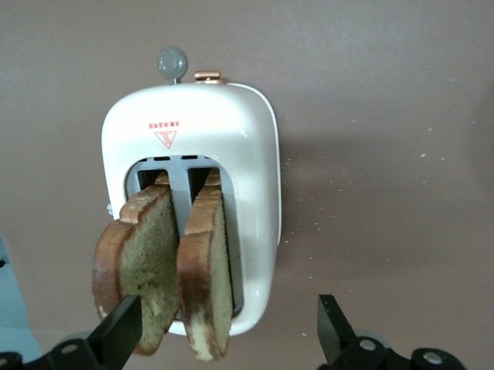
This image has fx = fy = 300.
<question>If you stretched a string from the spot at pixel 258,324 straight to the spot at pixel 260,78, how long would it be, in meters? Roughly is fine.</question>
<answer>0.35 meters</answer>
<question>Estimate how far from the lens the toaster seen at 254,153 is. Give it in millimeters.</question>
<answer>218 millimeters</answer>
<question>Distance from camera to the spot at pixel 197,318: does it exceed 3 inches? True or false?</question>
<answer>True</answer>
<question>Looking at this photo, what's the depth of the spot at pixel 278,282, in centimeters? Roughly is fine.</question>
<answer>43 centimeters</answer>
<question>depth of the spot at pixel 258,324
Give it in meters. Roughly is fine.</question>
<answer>0.46 meters</answer>
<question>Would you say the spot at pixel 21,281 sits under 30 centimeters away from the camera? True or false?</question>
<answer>False</answer>
